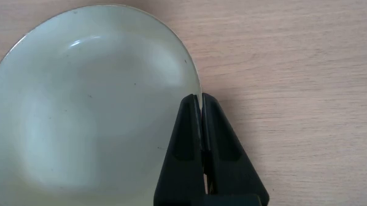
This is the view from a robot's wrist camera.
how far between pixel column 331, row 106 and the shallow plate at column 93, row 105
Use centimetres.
18.2 centimetres
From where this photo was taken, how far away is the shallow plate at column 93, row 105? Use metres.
0.163 metres
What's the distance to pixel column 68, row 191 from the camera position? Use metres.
0.153 metres
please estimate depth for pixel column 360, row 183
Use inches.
5.1 inches
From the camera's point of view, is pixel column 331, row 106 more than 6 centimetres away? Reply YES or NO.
YES
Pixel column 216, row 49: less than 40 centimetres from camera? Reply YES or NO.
YES
